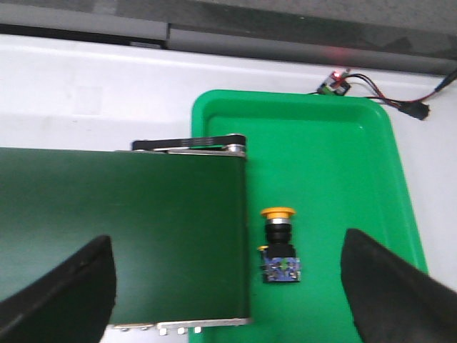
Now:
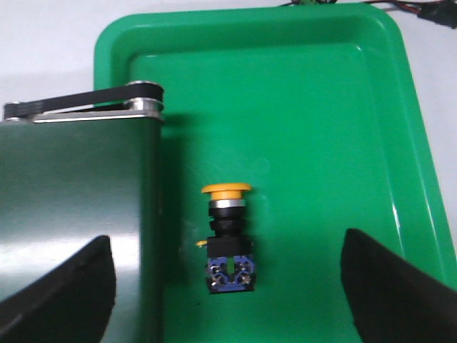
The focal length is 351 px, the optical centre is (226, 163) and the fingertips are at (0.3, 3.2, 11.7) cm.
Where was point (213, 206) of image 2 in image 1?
[270, 223]
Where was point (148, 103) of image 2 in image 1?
[239, 148]
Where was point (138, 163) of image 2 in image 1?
[234, 186]
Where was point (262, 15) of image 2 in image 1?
[298, 99]
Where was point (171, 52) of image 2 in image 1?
[236, 116]
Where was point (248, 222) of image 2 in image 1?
[292, 236]
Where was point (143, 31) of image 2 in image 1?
[223, 101]
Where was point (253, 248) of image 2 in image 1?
[296, 254]
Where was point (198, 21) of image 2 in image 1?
[257, 98]
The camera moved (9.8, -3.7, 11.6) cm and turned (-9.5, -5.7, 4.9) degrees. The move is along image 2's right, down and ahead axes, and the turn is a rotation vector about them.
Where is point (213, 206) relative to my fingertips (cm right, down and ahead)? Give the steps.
Same point in image 1: (270, 223)
Lens distortion: small
Corrected for the turn = (270, 223) rotated by (9.5, 5.7, -4.9) degrees = (308, 159)
Parallax in x = 308 - 213 = 95 px
Pixels from centre = 308 - 226 = 82 px
Depth = (focal length * move right - pixels from centre * move ahead) / parallax = (351 * 9.8 - 82 * 11.6) / 95 = (3439.8 - 951.2) / 95 = 2488.6 / 95 = 26.2 cm
Right of the camera = (x - centre x) * depth / focal length = (213 - 226) * 26.2 / 351 = -1.0 cm
Down from the camera = (y - centre y) * depth / focal length = (206 - 163) * 26.2 / 351 = 3.2 cm
From the fingertips = (right, down, depth) - fingertips = (-1.0, 3.2, 26.2) - (0.3, 3.2, 11.7) = (-1.3, 0.0, 14.5) cm
Would the fingertips close on that exact spot? no
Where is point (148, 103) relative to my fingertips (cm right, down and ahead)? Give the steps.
Same point in image 1: (239, 148)
Lens distortion: small
Corrected for the turn = (239, 148) rotated by (9.5, 5.7, -4.9) degrees = (271, 86)
Parallax in x = 271 - 148 = 123 px
Pixels from centre = 271 - 226 = 45 px
Depth = (focal length * move right - pixels from centre * move ahead) / parallax = (351 * 9.8 - 45 * 11.6) / 123 = (3439.8 - 522) / 123 = 2917.8 / 123 = 23.7 cm
Right of the camera = (x - centre x) * depth / focal length = (148 - 226) * 23.7 / 351 = -5.3 cm
Down from the camera = (y - centre y) * depth / focal length = (103 - 163) * 23.7 / 351 = -4.1 cm
From the fingertips = (right, down, depth) - fingertips = (-5.3, -4.1, 23.7) - (0.3, 3.2, 11.7) = (-5.6, -7.3, 12.0) cm
Would the fingertips close on that exact spot? no
